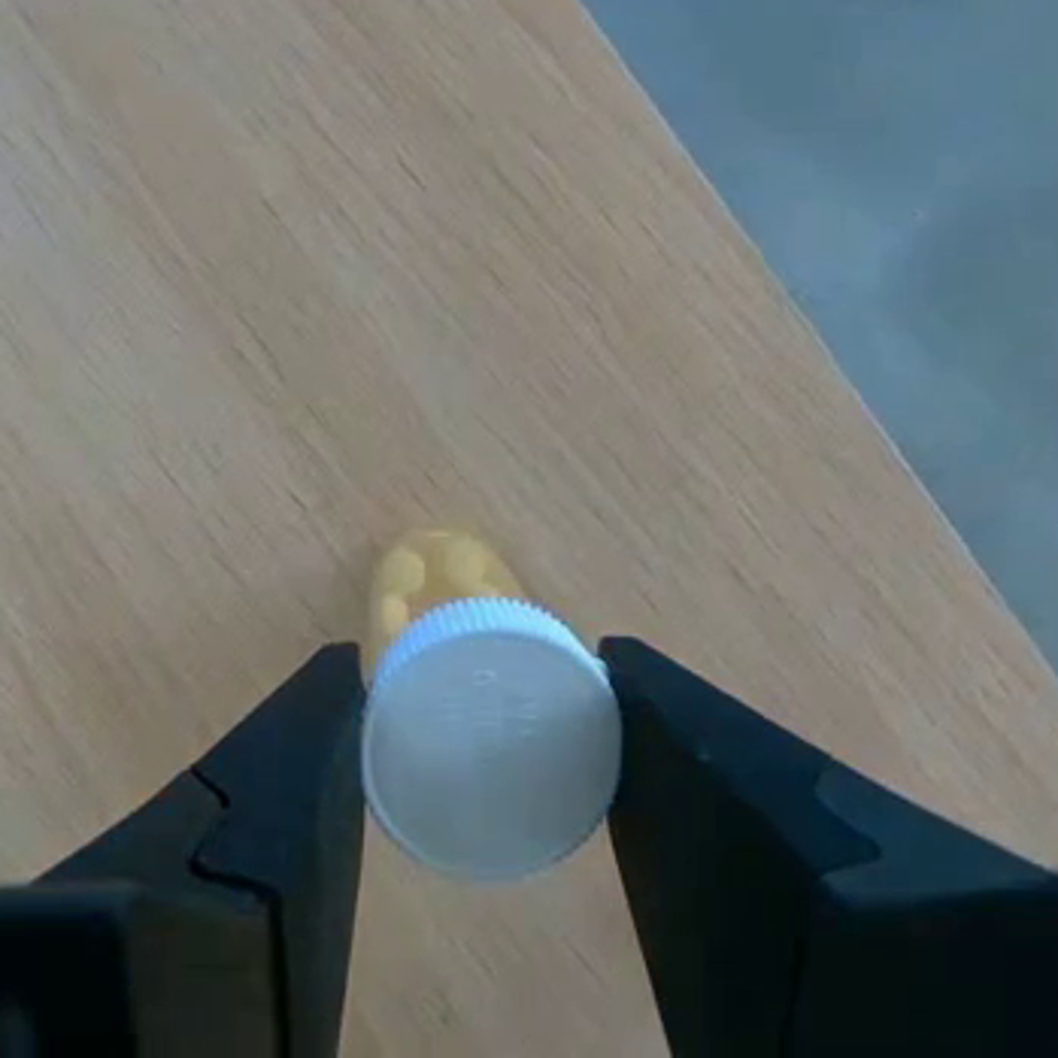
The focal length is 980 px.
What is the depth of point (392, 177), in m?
0.158
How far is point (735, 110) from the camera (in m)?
1.168
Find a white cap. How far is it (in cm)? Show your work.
Position in the image: (492, 707)
Endpoints: (491, 598), (491, 880)
Apparent span = 880 - 598 = 282 px
True span ~ 2.7 cm
Depth = focal length * true span / apparent span = 980 * 2.7 / 282 = 9.4 cm
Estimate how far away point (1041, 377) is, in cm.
120.9
